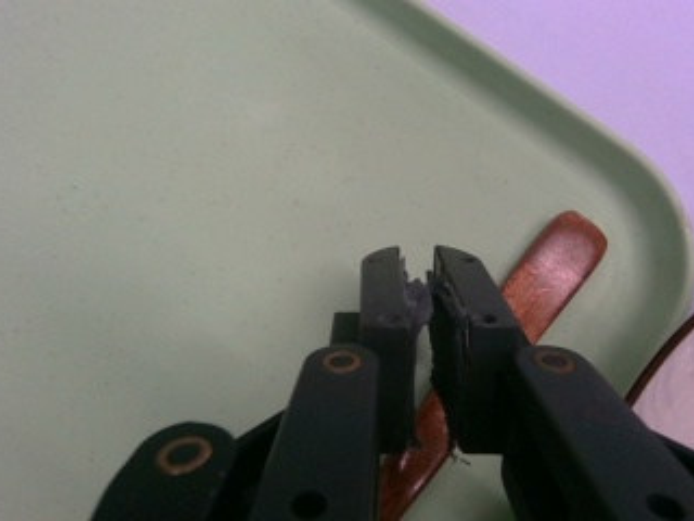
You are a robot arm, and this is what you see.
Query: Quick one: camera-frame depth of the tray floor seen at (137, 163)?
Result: 0.135 metres
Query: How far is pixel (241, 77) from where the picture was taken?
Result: 0.142 metres
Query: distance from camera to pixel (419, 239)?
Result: 0.126 metres
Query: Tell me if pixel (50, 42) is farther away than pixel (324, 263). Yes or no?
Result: yes
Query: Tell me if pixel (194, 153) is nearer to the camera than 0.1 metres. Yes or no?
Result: no
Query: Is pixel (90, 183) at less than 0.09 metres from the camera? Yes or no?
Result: no
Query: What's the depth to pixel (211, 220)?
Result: 0.129 metres
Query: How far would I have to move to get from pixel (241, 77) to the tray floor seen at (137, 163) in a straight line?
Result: 0.039 metres
